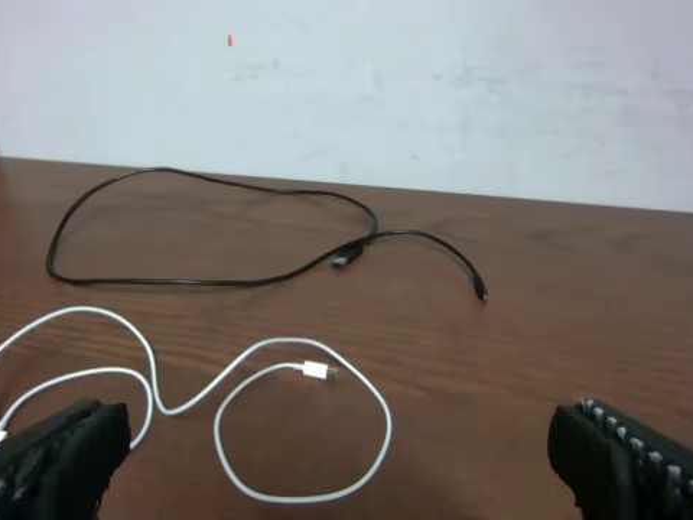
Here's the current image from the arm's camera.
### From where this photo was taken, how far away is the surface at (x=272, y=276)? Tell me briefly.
The range from the camera to the surface at (x=272, y=276) is 0.430 m.

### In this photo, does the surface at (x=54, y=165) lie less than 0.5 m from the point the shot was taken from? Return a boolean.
False

